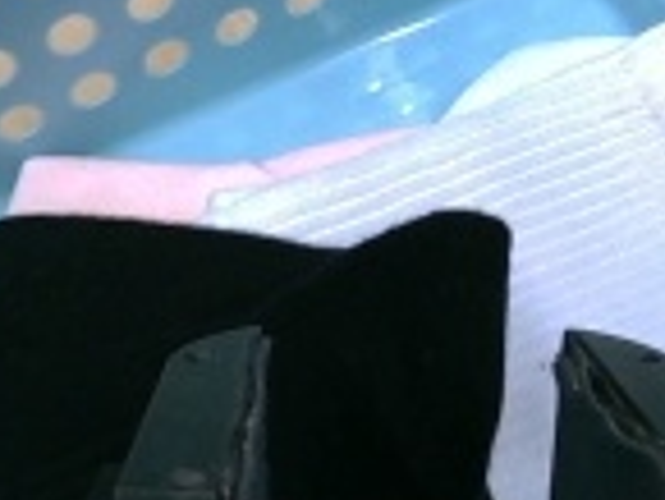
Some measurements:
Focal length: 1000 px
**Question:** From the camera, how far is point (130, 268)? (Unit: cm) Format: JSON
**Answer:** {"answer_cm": 16.3}

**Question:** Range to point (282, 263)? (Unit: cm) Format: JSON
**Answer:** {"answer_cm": 15.9}

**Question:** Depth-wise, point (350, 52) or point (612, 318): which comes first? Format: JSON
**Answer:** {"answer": "point (612, 318)"}

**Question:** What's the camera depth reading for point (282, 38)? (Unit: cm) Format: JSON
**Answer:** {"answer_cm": 20.4}

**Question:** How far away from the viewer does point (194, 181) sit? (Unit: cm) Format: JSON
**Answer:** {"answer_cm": 19.2}

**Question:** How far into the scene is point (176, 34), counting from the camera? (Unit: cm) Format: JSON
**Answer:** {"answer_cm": 18.9}

